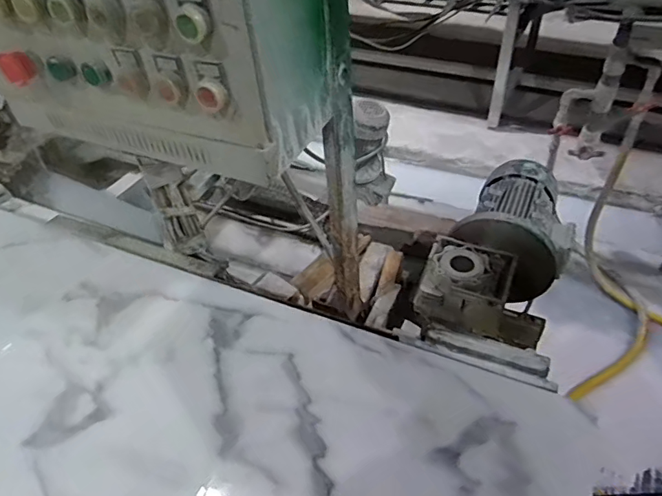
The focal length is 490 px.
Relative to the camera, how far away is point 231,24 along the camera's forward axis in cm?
41.2

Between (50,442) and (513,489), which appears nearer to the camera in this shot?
(513,489)

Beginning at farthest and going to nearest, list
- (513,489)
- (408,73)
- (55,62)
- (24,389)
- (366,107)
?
(408,73), (366,107), (24,389), (513,489), (55,62)

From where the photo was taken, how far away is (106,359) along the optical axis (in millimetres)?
800

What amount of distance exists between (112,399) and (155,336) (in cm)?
12.1

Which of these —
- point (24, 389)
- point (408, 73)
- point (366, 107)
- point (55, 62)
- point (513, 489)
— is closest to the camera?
point (55, 62)

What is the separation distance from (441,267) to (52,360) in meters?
0.660

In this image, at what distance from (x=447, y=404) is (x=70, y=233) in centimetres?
83.5

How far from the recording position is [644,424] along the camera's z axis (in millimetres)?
1470

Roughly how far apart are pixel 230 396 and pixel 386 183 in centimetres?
119.4

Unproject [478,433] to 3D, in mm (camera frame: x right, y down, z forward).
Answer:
(202, 255, 672)

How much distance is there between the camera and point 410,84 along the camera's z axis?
9.169ft

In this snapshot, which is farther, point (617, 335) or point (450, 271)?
point (617, 335)

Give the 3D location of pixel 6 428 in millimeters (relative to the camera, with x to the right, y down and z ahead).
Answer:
(-479, 267, 721)

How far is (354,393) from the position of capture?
734 mm

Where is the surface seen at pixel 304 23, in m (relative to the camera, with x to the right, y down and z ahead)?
(-0.027, -0.235, 0.511)

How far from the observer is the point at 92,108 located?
22.17 inches

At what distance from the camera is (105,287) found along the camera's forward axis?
921mm

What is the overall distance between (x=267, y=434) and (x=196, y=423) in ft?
0.353

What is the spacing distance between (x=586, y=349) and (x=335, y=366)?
4.217ft

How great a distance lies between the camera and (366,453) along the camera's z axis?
668 millimetres

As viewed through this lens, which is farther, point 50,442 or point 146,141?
point 50,442

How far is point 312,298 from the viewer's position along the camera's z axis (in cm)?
115.1
